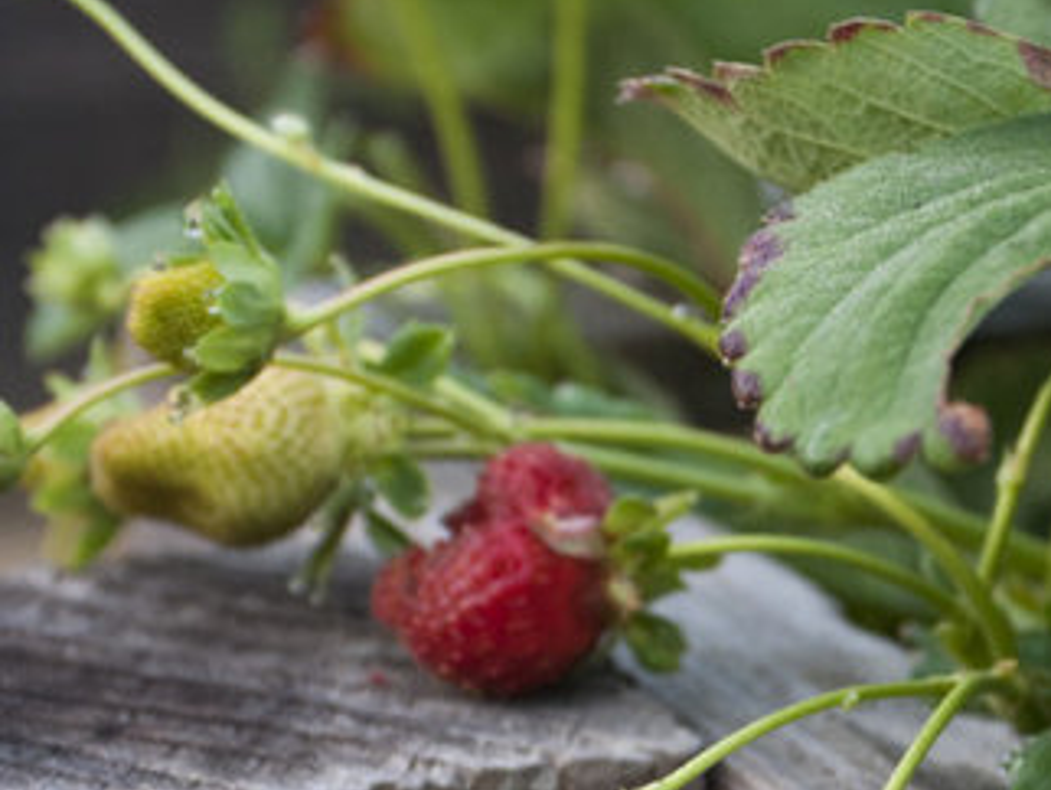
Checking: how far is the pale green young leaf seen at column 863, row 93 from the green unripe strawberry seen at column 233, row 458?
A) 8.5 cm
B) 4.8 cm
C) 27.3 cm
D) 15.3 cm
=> A
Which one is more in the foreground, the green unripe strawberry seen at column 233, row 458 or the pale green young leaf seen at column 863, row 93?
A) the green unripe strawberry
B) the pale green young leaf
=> B
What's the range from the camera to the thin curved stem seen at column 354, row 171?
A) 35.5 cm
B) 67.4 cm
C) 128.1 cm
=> A
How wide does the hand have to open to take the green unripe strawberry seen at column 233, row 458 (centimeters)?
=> 1.6 cm
